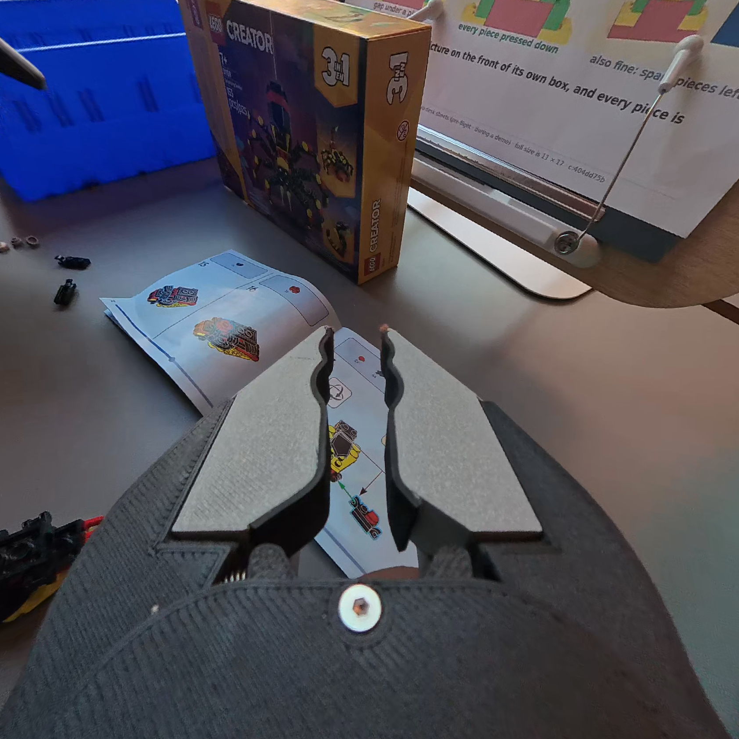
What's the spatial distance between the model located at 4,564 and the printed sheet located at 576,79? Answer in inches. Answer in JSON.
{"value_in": 13}
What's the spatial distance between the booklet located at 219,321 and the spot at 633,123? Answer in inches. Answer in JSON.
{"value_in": 9}
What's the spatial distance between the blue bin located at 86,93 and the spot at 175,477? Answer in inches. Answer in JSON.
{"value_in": 15}
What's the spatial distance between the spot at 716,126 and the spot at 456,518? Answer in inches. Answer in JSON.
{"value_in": 8}
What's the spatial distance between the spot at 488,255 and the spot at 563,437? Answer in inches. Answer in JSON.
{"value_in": 6}
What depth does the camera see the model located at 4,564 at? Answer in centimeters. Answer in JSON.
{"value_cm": 13}
